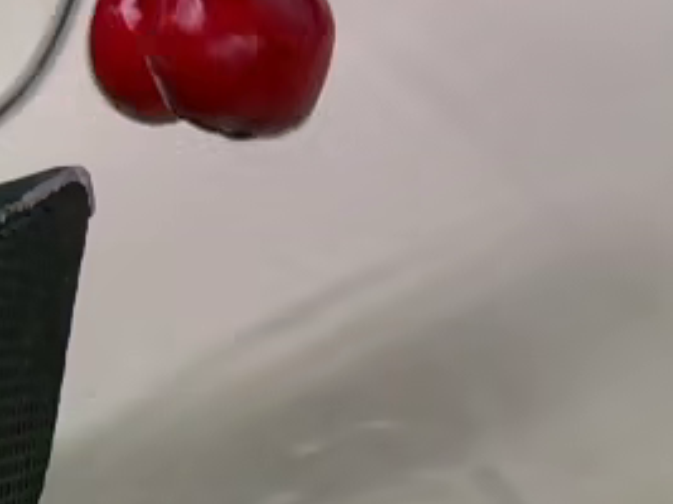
Less than 7 inches between the lens and the surface at (313, 323)? (Y/N)

N.

Does the surface at (462, 452) lie beyond 20 inches of the camera? (Y/N)

N.

which is deeper the surface at (36, 288) or the surface at (250, 356)

The surface at (250, 356), by depth.

Along the viewing direction, how far away is the surface at (250, 359)?

It's roughly 16.0 inches from the lens.

how far behind the surface at (172, 23), depth-wise, is the surface at (386, 369)?

About 9.4 inches further away.

